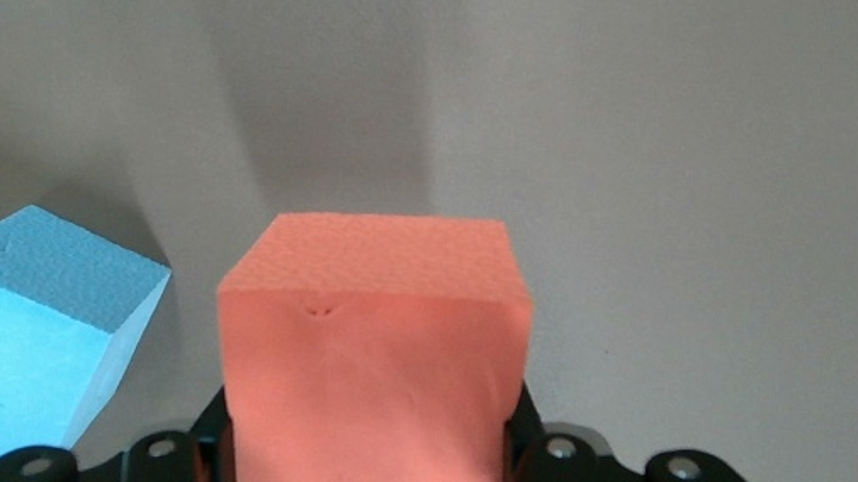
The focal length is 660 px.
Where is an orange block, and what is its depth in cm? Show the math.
Pixel: (374, 330)
Endpoints: (226, 388), (519, 388)
Span in the image = 519 - 226 = 293 px
Physical span ~ 5.6 cm
Distance = focal length * physical span / span in the image = 660 * 5.6 / 293 = 12.6 cm
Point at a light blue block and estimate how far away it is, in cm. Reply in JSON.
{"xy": [28, 316], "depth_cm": 20.2}
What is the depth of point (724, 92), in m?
0.258
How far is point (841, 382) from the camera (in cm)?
28.4
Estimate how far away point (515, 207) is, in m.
0.264
